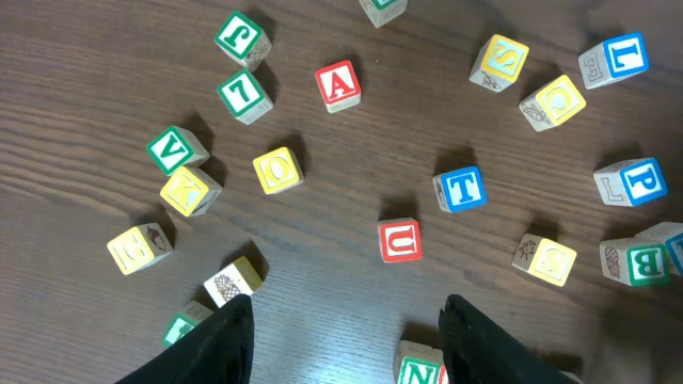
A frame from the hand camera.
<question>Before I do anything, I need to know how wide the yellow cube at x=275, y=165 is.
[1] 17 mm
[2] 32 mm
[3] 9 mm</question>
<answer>2</answer>
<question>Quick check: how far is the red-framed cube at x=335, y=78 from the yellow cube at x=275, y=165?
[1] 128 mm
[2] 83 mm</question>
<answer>2</answer>
